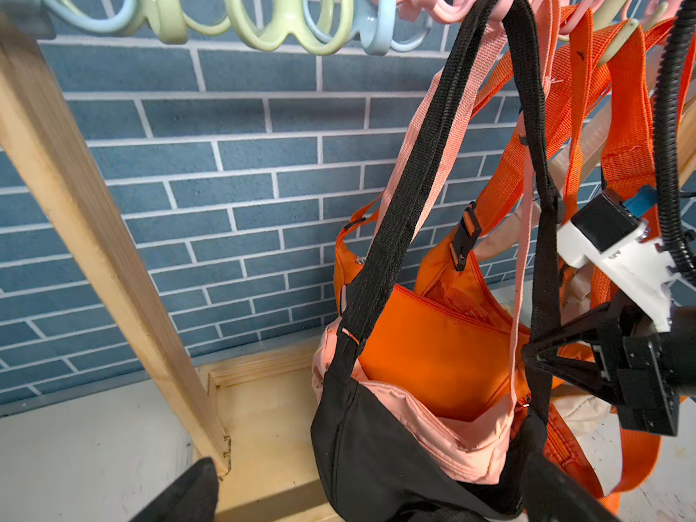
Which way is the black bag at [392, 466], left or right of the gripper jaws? right
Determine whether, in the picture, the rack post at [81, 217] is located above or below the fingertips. above
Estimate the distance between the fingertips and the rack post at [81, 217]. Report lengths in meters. 0.206
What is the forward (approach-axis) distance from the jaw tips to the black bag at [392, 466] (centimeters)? 13.1
